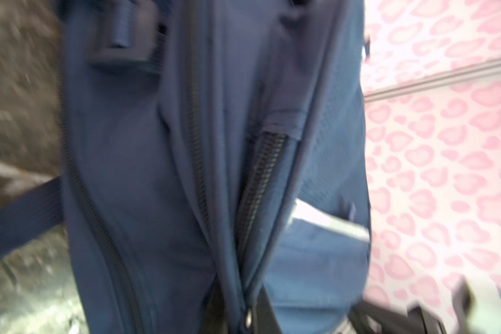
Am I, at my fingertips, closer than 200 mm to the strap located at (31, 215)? yes
